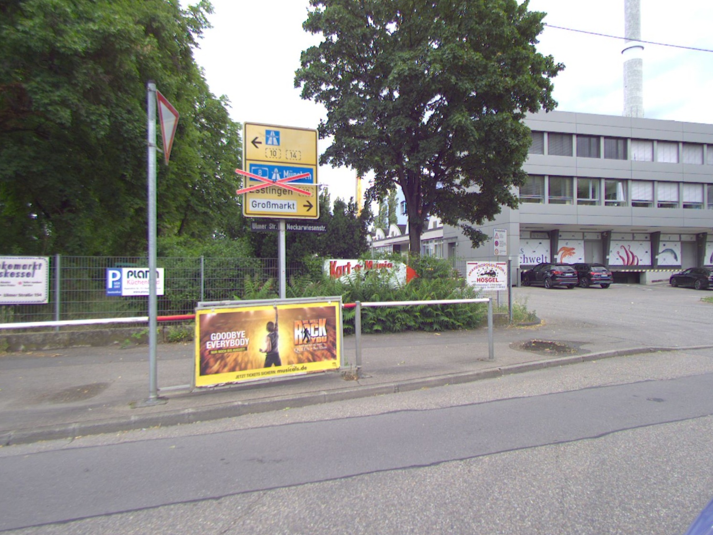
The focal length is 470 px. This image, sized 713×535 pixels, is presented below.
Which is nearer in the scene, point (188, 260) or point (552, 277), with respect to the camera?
point (188, 260)

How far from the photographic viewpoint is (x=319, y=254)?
10.7 metres

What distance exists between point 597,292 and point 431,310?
19.2 m

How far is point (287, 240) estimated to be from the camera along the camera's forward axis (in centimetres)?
1034

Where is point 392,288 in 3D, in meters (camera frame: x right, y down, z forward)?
(0.80, 0.45, 10.68)

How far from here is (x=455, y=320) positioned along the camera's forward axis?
10.9 m

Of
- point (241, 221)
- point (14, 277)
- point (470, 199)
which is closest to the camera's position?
point (14, 277)

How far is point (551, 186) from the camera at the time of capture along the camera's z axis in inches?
1498

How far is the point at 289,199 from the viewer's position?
9185 mm

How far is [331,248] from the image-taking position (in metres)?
10.6

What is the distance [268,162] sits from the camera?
902cm

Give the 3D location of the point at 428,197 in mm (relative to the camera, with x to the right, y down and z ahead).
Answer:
(2007, -1886, 13200)

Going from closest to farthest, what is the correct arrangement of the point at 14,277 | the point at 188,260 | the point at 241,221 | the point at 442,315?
the point at 14,277 → the point at 188,260 → the point at 442,315 → the point at 241,221

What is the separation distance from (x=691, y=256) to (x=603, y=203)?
41.2 ft

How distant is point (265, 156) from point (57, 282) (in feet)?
16.9

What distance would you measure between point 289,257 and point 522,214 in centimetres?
2771

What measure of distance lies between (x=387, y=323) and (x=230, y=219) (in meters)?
4.42

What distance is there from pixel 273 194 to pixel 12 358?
501 cm

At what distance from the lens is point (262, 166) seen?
8976 mm

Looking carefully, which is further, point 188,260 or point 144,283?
point 188,260

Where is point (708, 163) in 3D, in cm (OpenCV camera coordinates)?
(2807, -797, 3770)

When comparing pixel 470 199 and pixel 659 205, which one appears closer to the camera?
pixel 470 199

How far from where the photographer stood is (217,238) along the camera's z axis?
10467 mm
